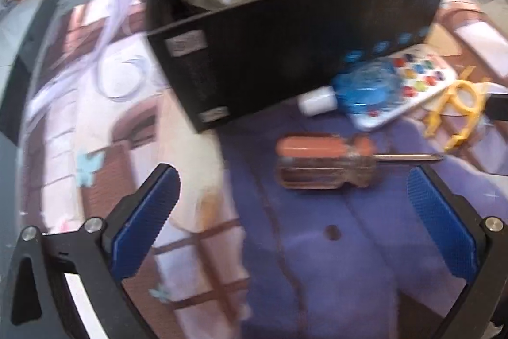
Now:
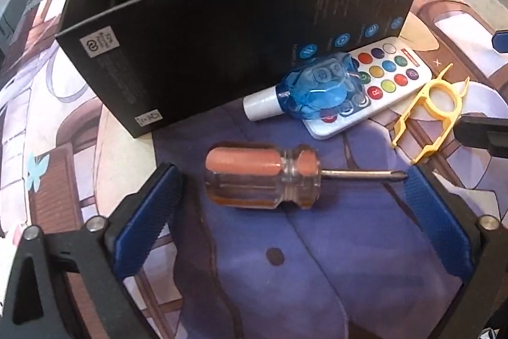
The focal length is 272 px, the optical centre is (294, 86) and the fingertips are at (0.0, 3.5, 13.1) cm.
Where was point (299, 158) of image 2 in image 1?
[356, 144]
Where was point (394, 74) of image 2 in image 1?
[424, 76]
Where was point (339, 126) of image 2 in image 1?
[382, 119]
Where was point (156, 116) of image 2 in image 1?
[223, 112]
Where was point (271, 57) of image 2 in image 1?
[324, 61]
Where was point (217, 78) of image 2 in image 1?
[277, 79]
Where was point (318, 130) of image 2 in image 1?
[365, 122]
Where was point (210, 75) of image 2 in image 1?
[275, 75]
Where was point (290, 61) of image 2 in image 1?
[339, 64]
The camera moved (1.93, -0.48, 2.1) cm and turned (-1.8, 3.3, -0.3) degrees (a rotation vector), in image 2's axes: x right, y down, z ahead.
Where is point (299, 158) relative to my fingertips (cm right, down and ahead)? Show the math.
Match in image 1: (356, 144)
Lens distortion: small
With the camera's turn undone = (356, 144) rotated by (1.8, -3.3, 0.3) degrees = (339, 135)
Parallax in x = 339 - 299 = 40 px
Pixels from centre = 339 - 294 = 45 px
Depth = (focal length × move right - pixels from centre × move ahead) / parallax = (272 × 1.93 - 45 × 2.1) / 40 = (524.96 - 94.5) / 40 = 430.46 / 40 = 10.8 cm
Right of the camera = (x - centre x) × depth / focal length = (299 - 294) × 10.8 / 272 = 0.2 cm
Down from the camera = (y - centre y) × depth / focal length = (158 - 86) × 10.8 / 272 = 2.9 cm
From the fingertips = (right, down, depth) - fingertips = (0.2, 2.9, 10.8) - (0.0, 3.5, 13.1) = (0.2, -0.6, -2.3) cm
Between the fingers? maybe
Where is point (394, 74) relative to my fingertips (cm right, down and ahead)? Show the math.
Match in image 1: (424, 76)
Lens distortion: too large to triangulate
Depth ≈ 14.8 cm
Right of the camera ≈ 5.7 cm
Down from the camera ≈ -0.7 cm
From the fingertips = (right, down, depth) - fingertips = (5.7, -0.7, 14.8) - (0.0, 3.5, 13.1) = (5.7, -4.2, 1.7) cm
Between the fingers? no
